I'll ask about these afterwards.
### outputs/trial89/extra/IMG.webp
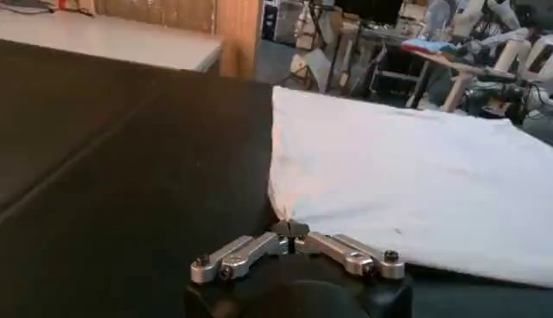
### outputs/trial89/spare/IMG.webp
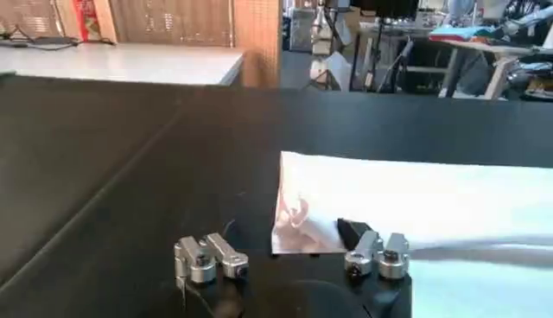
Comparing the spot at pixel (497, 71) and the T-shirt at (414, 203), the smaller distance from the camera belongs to the T-shirt at (414, 203).
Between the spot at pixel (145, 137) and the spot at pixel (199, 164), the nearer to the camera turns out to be the spot at pixel (199, 164).
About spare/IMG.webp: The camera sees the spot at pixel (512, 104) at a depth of 54.2 cm.
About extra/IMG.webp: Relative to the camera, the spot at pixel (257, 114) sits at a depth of 50.3 cm.
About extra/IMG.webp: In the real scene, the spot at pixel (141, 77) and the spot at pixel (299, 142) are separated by 37.3 cm, point to point.
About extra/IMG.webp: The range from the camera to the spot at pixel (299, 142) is 42.5 cm.
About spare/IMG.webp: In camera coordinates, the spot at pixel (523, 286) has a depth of 18.9 cm.
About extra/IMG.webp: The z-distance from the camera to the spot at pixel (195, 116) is 46.3 cm.
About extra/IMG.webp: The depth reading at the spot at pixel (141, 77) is 58.0 cm.
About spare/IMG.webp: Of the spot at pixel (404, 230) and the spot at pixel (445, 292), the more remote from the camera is the spot at pixel (404, 230).
